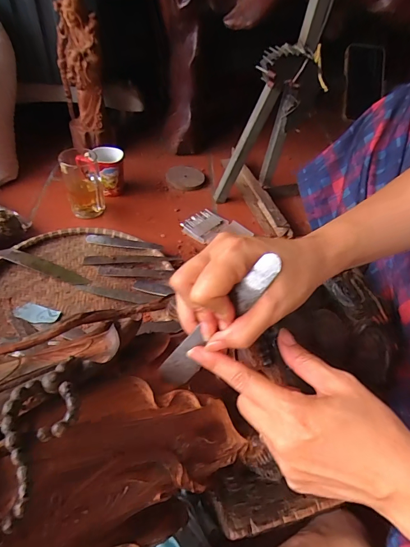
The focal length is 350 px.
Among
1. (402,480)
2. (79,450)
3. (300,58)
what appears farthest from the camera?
(300,58)

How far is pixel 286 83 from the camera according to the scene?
2.132 feet

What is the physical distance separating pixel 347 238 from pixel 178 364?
16.6 centimetres

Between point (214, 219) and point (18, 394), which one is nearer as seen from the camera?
point (18, 394)

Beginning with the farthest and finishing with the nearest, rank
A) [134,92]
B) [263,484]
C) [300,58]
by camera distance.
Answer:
[134,92] → [300,58] → [263,484]

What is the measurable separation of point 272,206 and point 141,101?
1.729ft

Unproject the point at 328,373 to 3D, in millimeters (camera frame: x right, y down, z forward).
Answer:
(90, 73, 253)

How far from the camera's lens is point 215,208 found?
0.847 metres

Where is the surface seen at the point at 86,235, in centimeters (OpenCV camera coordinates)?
(-24.5, -7.8, 71.9)

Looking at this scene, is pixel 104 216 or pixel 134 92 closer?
pixel 104 216

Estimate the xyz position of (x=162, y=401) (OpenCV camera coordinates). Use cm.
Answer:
(-3.3, 9.9, 26.7)

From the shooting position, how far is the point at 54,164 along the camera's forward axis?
0.890 metres

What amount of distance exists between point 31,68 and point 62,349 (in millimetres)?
1166

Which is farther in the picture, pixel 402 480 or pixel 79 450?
pixel 79 450

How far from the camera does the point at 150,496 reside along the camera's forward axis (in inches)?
10.64

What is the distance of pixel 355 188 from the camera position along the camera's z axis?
0.493 meters

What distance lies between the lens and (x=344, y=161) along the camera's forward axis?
535mm

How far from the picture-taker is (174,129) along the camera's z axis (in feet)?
3.200

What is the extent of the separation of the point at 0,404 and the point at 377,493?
0.239 metres

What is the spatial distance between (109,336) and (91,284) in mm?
384

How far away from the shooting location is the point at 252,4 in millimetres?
762

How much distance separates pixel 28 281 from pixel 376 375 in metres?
0.574

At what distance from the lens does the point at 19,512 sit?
184 mm
